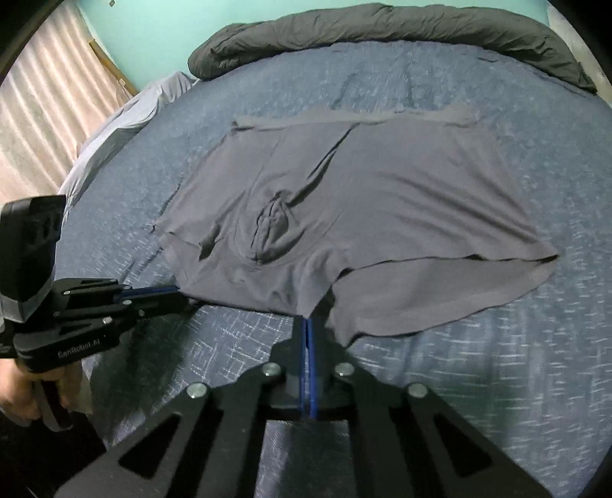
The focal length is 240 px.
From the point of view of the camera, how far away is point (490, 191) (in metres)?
0.142

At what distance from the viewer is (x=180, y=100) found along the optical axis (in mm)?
781

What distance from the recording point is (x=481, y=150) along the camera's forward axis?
16.6 centimetres

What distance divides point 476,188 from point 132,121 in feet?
4.186

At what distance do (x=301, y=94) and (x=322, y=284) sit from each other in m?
0.357

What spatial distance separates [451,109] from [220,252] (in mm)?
325

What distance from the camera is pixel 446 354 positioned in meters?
0.105

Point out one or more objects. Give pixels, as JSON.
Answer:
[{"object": "curtain", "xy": [41, 107]}]

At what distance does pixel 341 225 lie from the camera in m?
0.169

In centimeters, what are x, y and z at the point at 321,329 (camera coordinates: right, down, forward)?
(0.8, 3.2, 11.0)

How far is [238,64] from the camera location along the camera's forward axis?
2.411ft

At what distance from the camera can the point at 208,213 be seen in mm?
231

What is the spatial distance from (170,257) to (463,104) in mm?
419

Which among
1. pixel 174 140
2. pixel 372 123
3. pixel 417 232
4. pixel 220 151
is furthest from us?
pixel 174 140

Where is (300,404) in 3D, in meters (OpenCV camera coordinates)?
(-0.001, 0.045, 0.066)

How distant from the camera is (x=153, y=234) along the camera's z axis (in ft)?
0.828

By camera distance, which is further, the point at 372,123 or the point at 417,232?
the point at 372,123

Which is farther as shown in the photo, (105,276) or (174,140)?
(174,140)
